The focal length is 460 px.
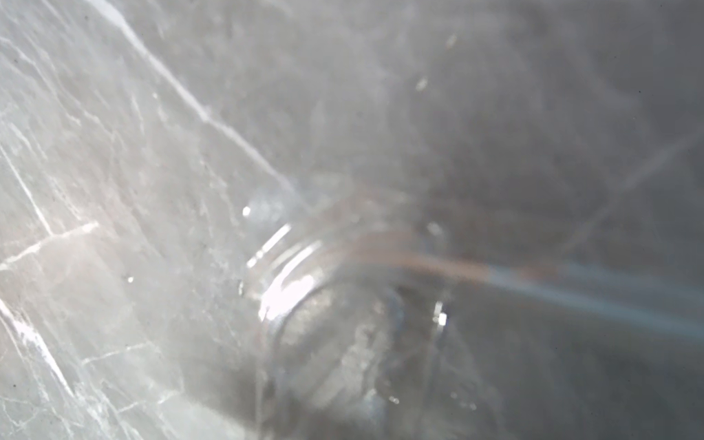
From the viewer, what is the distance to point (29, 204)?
11.1cm

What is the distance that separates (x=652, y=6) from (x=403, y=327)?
0.05 meters

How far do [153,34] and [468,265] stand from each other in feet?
0.22

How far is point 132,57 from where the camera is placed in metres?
0.09

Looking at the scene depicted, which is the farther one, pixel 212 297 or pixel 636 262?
pixel 212 297

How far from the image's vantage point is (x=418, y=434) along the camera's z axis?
0.09 m

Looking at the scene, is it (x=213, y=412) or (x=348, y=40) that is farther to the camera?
(x=213, y=412)

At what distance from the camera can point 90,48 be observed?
90 millimetres

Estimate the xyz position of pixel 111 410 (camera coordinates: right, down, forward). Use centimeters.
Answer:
(-7.1, 5.3, 12.1)

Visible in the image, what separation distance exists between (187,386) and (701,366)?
0.305ft

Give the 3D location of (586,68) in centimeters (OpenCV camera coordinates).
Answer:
(2.6, -1.6, 6.4)

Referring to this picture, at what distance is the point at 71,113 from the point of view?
0.317 ft

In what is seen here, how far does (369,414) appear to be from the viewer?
0.288 feet

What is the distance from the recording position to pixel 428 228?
75 millimetres

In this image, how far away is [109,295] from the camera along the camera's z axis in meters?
0.11

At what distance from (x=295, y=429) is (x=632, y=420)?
0.06m

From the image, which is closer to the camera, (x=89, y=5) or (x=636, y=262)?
(x=636, y=262)

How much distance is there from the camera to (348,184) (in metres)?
0.08

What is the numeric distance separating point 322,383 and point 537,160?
0.05 meters

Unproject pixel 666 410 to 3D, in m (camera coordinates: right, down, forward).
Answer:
(0.040, 0.024, 0.070)

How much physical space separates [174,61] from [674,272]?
0.08 meters
